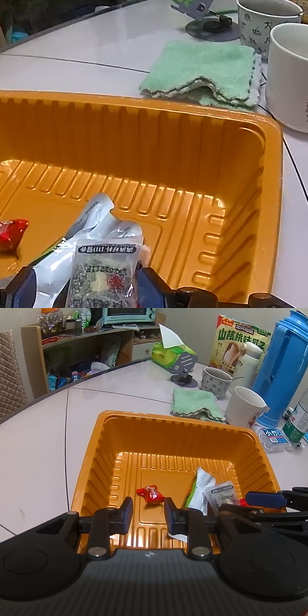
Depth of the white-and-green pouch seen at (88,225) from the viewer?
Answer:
216 millimetres
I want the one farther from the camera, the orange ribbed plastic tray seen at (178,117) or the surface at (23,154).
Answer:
the surface at (23,154)
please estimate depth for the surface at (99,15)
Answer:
566 millimetres
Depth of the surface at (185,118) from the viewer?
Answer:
236 millimetres
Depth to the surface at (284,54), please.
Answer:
266 millimetres
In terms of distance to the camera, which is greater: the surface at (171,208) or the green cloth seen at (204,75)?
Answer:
the green cloth seen at (204,75)
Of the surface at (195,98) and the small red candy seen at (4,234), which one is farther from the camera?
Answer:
the surface at (195,98)
